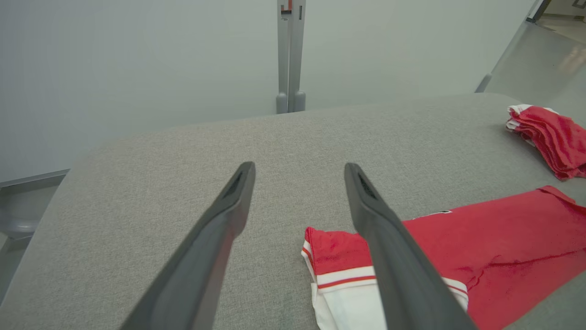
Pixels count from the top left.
Question: Estimate depth: the point at (100, 63). Answer in millimetres. Roughly is fine.
Answer: 562 mm

Question: The point at (128, 51) is how far from the camera? Answer in millimetres. Roughly is fine.
Answer: 564 mm

Question: please estimate depth for the point at (105, 289)
Answer in millimetres. Roughly is fine.
Answer: 238 mm

Question: What's the as-the-crow-flies distance from the point at (171, 283) to the point at (358, 57)? Answer in millimetres. Roughly is fine.
Answer: 850 mm

Question: Determine whether the point at (298, 260) is positioned farther from the camera than the point at (442, 182). Reply YES or NO.
Answer: NO

